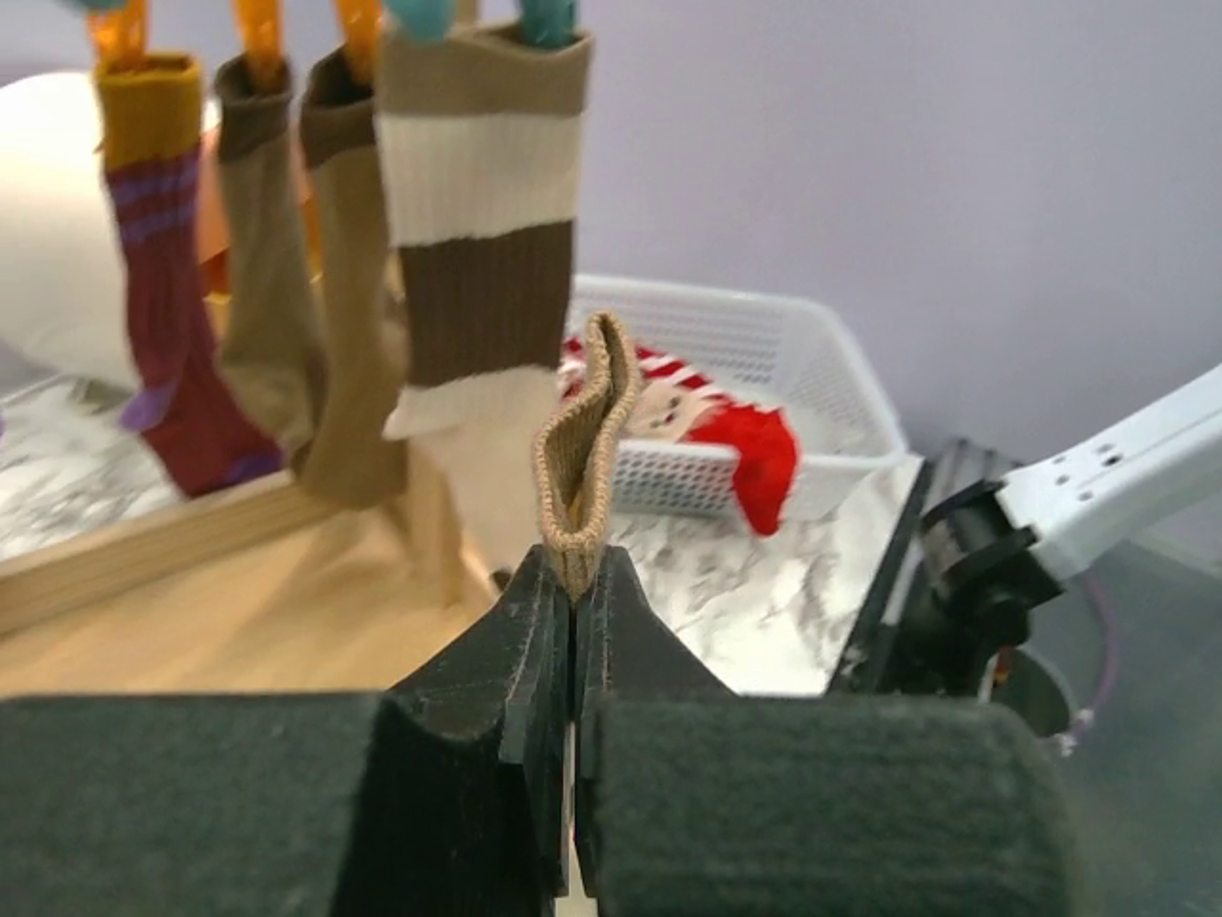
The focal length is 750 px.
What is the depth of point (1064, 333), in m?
0.695
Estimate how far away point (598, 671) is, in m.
0.084
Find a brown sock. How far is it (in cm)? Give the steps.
Pixel: (575, 447)
Endpoints: (535, 443), (613, 461)
Apparent span = √((613 − 535)² + (461 − 443)²) = 80 px
Real span ≈ 1.4 cm
Distance from the camera = focal length × real span / apparent span = 750 × 1.4 / 80 = 13.1 cm
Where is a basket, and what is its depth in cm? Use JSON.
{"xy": [778, 352], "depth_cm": 79.6}
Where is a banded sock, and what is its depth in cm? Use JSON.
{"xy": [184, 411], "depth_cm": 46.8}
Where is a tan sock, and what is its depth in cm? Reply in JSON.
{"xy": [270, 358], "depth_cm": 41.6}
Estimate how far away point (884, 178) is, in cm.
70.0
